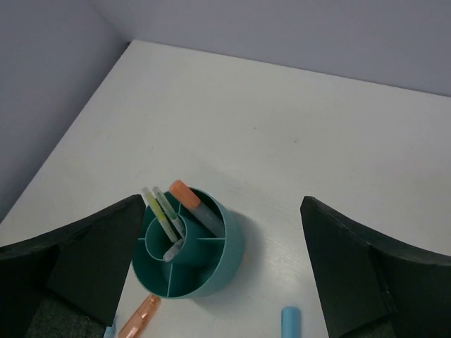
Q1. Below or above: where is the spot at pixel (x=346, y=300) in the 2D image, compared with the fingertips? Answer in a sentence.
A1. The spot at pixel (x=346, y=300) appears below the fingertips in the 2D image.

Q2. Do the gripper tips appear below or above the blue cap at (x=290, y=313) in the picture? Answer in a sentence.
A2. The gripper tips appear above the blue cap at (x=290, y=313) in the picture.

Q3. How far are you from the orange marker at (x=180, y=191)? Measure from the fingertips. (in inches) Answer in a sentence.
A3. The orange marker at (x=180, y=191) sits 9.2 in from the gripper's fingertips.

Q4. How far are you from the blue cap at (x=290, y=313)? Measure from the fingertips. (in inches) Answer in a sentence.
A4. The blue cap at (x=290, y=313) sits 11.0 in from the gripper's fingertips.

